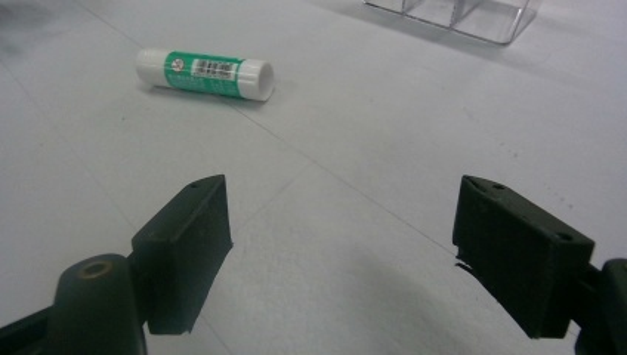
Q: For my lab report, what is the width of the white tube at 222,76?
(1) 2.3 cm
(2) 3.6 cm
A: (1)
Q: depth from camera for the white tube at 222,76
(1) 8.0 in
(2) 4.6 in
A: (1)
